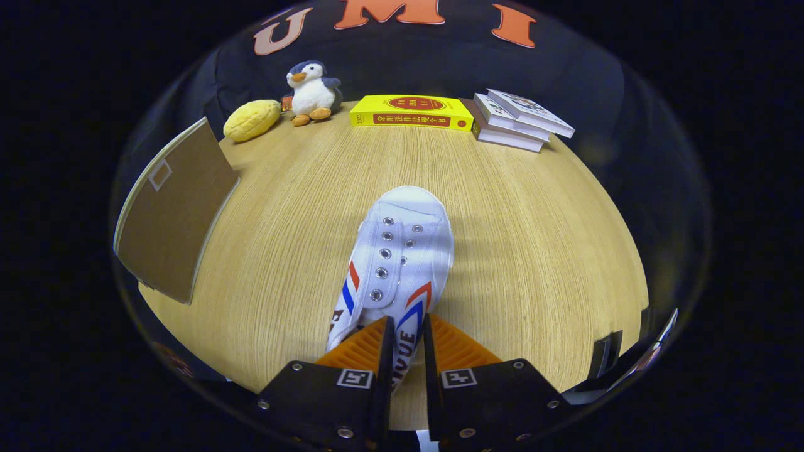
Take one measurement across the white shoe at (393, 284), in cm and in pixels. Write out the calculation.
Real size ≈ 7.0 cm
Endpoints: (347, 270), (439, 299)
Size in pixels = √((439 − 347)² + (299 − 270)²) = 96 px
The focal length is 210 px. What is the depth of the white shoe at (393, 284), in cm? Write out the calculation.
Distance from the camera = focal length × real size ÷ size in pixels = 210 × 7.0 ÷ 96 = 15.3 cm
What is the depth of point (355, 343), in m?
0.101
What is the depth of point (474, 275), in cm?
18.4
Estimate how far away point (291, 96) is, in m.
0.349
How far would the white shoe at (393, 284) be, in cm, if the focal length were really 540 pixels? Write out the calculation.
Distance from the camera = focal length × real size ÷ size in pixels = 540 × 7.0 ÷ 96 = 39.4 cm
